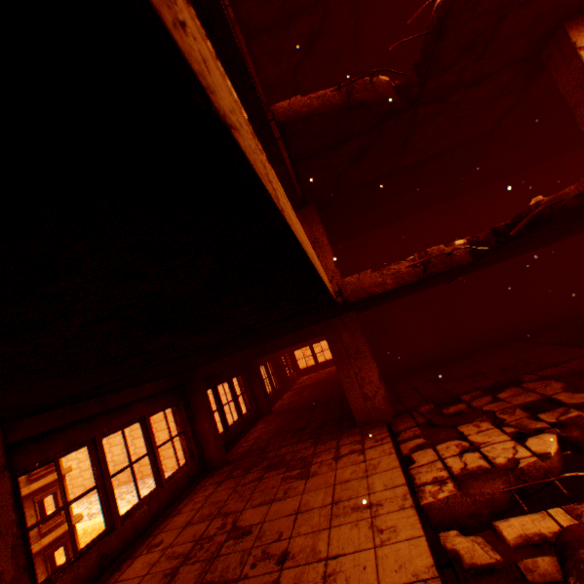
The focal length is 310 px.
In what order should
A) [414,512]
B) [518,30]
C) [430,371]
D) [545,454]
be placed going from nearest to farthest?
[414,512], [545,454], [518,30], [430,371]

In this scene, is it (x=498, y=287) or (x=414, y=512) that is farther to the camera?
(x=498, y=287)

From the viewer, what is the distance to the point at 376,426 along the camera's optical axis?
279 inches

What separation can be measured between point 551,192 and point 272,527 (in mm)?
14390

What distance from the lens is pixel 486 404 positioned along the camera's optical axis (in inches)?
249

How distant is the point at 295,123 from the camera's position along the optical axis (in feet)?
16.5

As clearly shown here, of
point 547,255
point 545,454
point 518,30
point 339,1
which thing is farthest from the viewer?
point 547,255

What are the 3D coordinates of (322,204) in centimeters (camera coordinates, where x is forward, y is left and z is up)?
(851, -82, 238)

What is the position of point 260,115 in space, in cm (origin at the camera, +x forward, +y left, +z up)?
(461, 46, 260)

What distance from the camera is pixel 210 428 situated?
324 inches

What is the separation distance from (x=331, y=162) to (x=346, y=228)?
4974 mm

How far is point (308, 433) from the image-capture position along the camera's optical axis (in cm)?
838

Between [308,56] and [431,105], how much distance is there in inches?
139

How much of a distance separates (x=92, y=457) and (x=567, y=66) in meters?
10.3

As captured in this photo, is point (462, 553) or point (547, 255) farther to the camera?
point (547, 255)

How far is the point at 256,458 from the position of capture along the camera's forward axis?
7.78 m

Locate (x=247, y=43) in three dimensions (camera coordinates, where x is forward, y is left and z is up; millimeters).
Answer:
(6725, 960, 5330)

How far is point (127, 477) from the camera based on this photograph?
1801 inches

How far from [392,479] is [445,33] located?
6443 millimetres

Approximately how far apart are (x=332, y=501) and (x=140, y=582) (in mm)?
2856

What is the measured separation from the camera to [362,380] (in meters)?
7.66

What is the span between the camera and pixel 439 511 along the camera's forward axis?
3.99m

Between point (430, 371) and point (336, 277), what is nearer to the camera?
point (336, 277)
